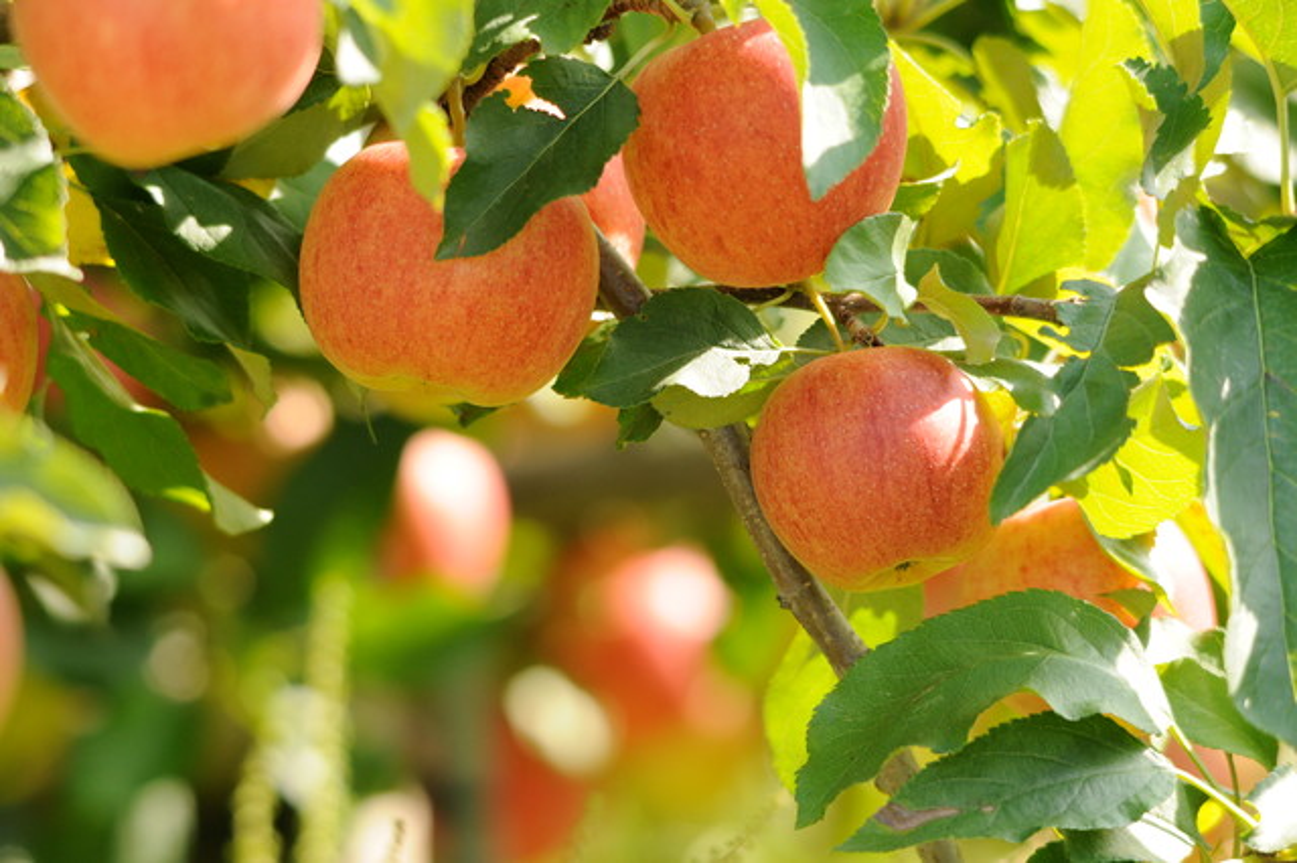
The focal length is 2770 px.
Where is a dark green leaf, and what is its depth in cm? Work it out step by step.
Position in the image: (1247, 444)
Endpoints: (1214, 213), (1279, 736)
Span in pixels = √((1279 - 1214)² + (736 - 213)²) = 527 px
Actual span ≈ 12.6 cm
Depth = focal length × actual span / span in pixels = 2770 × 12.6 / 527 = 66.2 cm
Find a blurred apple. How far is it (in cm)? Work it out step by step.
Position in the image: (448, 513)
Endpoints: (444, 430), (452, 588)
Span in pixels = √((452 - 444)² + (588 - 430)²) = 158 px
Actual span ≈ 7.4 cm
Depth = focal length × actual span / span in pixels = 2770 × 7.4 / 158 = 129.7 cm
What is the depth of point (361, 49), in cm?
59.1
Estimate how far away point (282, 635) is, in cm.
130.0
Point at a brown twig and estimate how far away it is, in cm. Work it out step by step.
Position in the image: (868, 306)
Endpoints: (710, 286), (1075, 302)
Span in pixels = √((1075 - 710)² + (302 - 286)²) = 365 px
Actual span ≈ 9.9 cm
Depth = focal length × actual span / span in pixels = 2770 × 9.9 / 365 = 75.1 cm
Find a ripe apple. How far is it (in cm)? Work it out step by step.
Position in the image: (436, 298)
Endpoints: (302, 248), (584, 333)
Span in pixels = √((584 - 302)² + (333 - 248)²) = 295 px
Actual span ≈ 7.6 cm
Depth = focal length × actual span / span in pixels = 2770 × 7.6 / 295 = 71.4 cm
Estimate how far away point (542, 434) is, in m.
1.472
